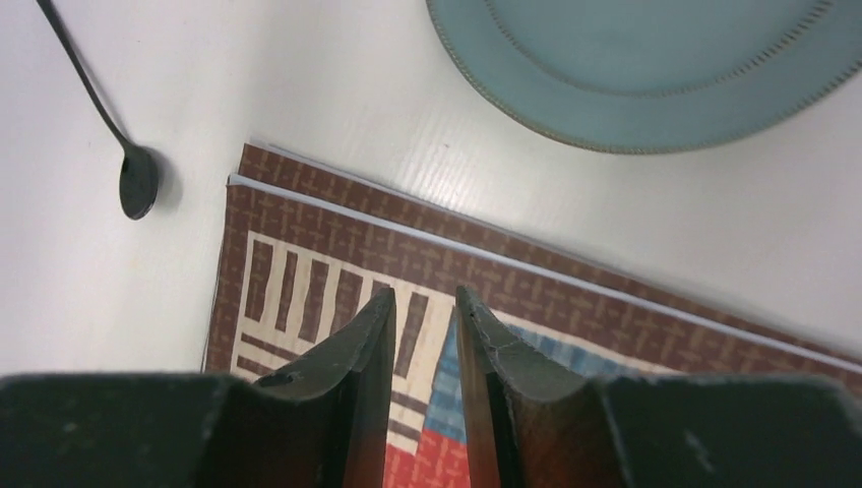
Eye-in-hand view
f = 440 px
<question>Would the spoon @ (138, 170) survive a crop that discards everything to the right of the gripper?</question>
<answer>yes</answer>
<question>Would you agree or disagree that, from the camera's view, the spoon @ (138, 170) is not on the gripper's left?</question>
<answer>disagree</answer>
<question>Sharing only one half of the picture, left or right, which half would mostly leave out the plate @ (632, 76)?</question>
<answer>left</answer>
